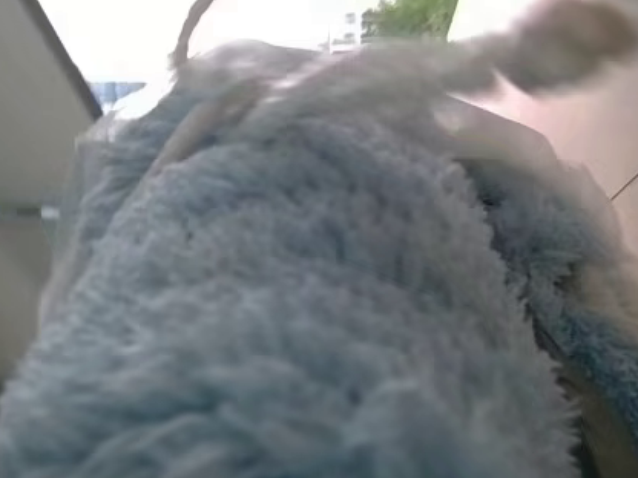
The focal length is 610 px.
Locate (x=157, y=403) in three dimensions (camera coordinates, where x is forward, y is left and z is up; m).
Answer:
(0.049, 0.013, -0.013)

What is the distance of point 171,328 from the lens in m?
0.05

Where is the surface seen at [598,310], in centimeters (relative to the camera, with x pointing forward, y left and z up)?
(8.0, -3.7, -0.9)

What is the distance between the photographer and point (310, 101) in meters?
0.07

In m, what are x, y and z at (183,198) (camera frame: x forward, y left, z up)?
(0.059, 0.013, 0.004)

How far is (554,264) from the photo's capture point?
0.08 metres

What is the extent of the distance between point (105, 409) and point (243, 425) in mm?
11

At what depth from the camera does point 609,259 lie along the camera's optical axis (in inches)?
3.25

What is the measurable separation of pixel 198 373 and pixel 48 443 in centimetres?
1.3

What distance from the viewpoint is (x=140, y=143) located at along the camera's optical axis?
73 millimetres

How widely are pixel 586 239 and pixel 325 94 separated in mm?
42

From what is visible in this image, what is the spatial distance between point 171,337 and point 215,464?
0.036 ft

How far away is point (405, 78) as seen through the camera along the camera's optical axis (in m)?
0.07

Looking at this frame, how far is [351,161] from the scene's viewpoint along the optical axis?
61 millimetres

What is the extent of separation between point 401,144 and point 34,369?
0.04 m

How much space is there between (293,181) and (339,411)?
23 mm

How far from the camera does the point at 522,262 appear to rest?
3.22 inches

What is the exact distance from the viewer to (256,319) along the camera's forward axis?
0.169 ft
